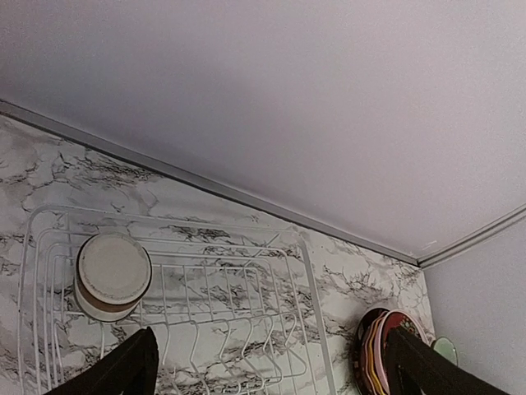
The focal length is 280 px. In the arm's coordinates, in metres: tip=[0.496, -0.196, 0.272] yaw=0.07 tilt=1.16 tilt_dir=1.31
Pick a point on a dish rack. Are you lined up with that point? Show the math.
Dish rack: pixel (231, 309)
Where the gripper would land if lowered vertically: (141, 358)
Offset right in the picture ≈ 0.115 m
Offset up in the picture ≈ 0.086 m
Picture right, in the arm's axes = (cos(yaw), sin(yaw)) = (cos(0.07), sin(0.07)) = (0.998, 0.070)
Picture up, in the arm's axes = (-sin(yaw), cos(yaw)) = (-0.070, 0.998)
Move = offset right × picture right + offset up × picture up = 0.115 × (0.998, 0.070) + 0.086 × (-0.070, 0.998) = (0.109, 0.094) m
New position = tip + move = (0.496, -0.196) + (0.109, 0.094) = (0.605, -0.102) m
Length of the move = √(0.109² + 0.094²) = 0.144 m
Lined up (within 0.02 m)? 0.144 ≥ 0.02, so no
